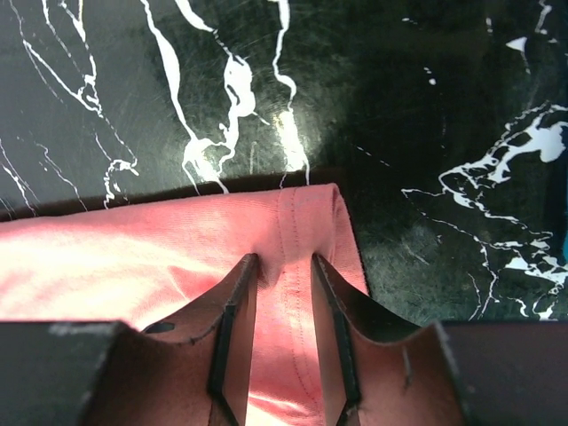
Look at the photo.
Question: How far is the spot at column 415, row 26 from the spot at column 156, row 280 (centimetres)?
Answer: About 16.3 centimetres

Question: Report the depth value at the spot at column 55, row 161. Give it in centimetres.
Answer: About 17.7 centimetres

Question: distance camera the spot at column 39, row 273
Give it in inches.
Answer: About 8.4 inches

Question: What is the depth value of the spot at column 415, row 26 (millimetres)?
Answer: About 98 millimetres

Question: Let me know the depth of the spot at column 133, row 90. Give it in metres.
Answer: About 0.139 metres

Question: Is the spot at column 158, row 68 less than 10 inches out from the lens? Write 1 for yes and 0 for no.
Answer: 1

